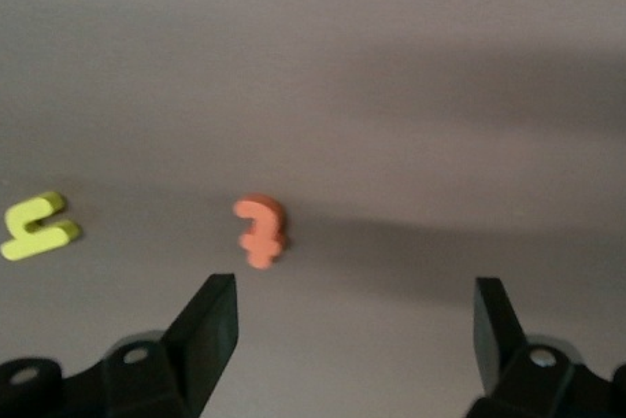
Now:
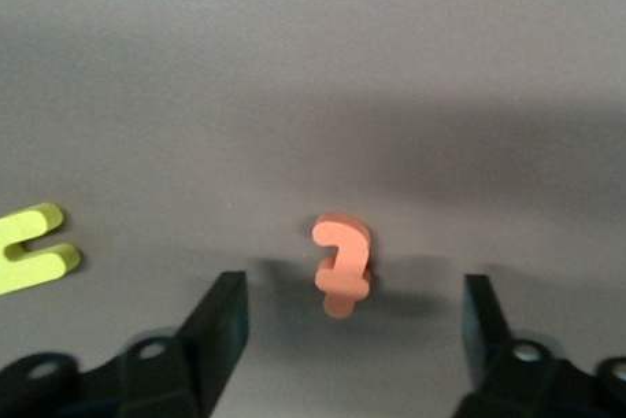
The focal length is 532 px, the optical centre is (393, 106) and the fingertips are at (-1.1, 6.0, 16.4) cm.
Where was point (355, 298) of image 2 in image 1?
[271, 254]
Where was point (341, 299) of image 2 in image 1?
[260, 255]
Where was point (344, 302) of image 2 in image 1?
[262, 257]
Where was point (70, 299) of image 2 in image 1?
[75, 259]
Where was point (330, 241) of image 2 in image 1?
[248, 215]
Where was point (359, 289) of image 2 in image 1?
[273, 248]
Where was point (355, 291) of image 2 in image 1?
[270, 249]
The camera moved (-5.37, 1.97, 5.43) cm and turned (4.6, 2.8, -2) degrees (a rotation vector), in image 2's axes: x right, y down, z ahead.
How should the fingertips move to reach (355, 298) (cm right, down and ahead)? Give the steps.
Same point in image 1: (271, 254)
Lens distortion: small
Without the rotation = (271, 254) rotated by (-4.6, -2.8, 2) degrees = (234, 298)
Parallax in x = 234 - 355 = -121 px
Pixels from centre = 234 - 393 = -159 px
Depth = (focal length × move right - pixels from centre × move ahead) / parallax = (532 × (-5.37) - (-159) × 5.43) / (-121) = (-2856.84 - (-863.37)) / (-121) = -1993.47 / (-121) = 16.5 cm
Right of the camera = (x - centre x) × depth / focal length = (355 - 393) × 16.5 / 532 = -1.2 cm
Down from the camera = (y - centre y) × depth / focal length = (298 - 106) × 16.5 / 532 = 6.0 cm
Offset = (right, down, depth) - fingertips = (-1.2, 6.0, 16.5) - (-1.1, 6.0, 16.4) = (-0.1, 0.0, 0.1) cm
Would closing now pinch that exact spot? yes
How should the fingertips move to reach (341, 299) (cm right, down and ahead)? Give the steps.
Same point in image 1: (260, 255)
Lens distortion: small
Without the rotation = (260, 255) rotated by (-4.6, -2.8, 2) degrees = (222, 299)
Parallax in x = 222 - 341 = -119 px
Pixels from centre = 222 - 393 = -171 px
Depth = (focal length × move right - pixels from centre × move ahead) / parallax = (532 × (-5.37) - (-171) × 5.43) / (-119) = (-2856.84 - (-928.53)) / (-119) = -1928.31 / (-119) = 16.2 cm
Right of the camera = (x - centre x) × depth / focal length = (341 - 393) × 16.2 / 532 = -1.6 cm
Down from the camera = (y - centre y) × depth / focal length = (299 - 106) × 16.2 / 532 = 5.9 cm
Offset = (right, down, depth) - fingertips = (-1.6, 5.9, 16.2) - (-1.1, 6.0, 16.4) = (-0.5, -0.1, -0.2) cm
Would closing now pinch that exact spot? yes
